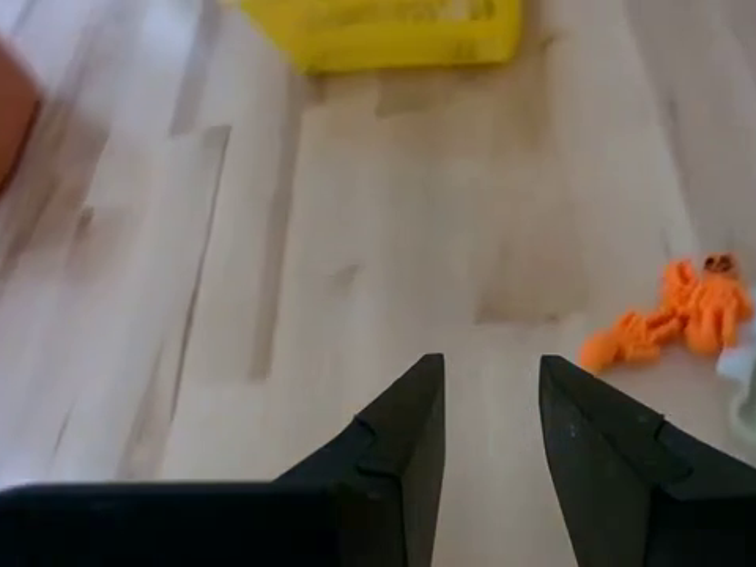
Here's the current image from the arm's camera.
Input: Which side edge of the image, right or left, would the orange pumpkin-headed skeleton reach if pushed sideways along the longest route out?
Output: Left.
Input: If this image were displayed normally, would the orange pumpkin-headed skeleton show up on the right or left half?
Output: Right.
